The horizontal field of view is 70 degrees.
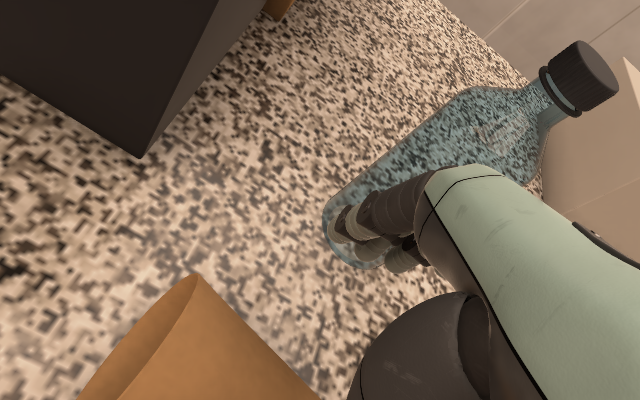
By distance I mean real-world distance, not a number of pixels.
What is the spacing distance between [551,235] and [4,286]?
0.239 meters

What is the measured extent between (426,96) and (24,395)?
46.3 centimetres

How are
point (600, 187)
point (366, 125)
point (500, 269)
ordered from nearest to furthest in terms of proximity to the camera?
point (500, 269) < point (366, 125) < point (600, 187)

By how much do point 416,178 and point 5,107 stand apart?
0.790 ft

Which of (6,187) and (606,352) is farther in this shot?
(6,187)

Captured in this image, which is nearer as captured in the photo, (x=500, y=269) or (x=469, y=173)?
(x=500, y=269)

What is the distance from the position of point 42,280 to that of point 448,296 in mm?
213

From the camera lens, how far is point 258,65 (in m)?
0.393

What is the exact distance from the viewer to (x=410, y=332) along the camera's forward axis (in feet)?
0.325

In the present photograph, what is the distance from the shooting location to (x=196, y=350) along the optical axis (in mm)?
171

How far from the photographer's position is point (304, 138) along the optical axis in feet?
1.254

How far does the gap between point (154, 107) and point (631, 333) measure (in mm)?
239

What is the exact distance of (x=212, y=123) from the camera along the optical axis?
0.336 m

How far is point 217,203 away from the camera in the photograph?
30.6cm

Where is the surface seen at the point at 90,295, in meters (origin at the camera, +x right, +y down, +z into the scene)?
(-0.120, 0.050, 0.238)

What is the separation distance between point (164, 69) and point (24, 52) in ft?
0.281

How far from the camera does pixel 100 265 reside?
247 mm

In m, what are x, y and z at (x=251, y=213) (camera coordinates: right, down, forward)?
(-0.048, 0.009, 0.317)

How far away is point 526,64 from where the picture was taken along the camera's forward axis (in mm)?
1854

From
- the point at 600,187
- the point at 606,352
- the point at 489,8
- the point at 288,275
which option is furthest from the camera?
the point at 489,8

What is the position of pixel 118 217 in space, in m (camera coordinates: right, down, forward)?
(-0.118, 0.010, 0.265)

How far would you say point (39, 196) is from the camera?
9.71 inches

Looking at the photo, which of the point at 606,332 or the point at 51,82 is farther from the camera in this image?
the point at 51,82
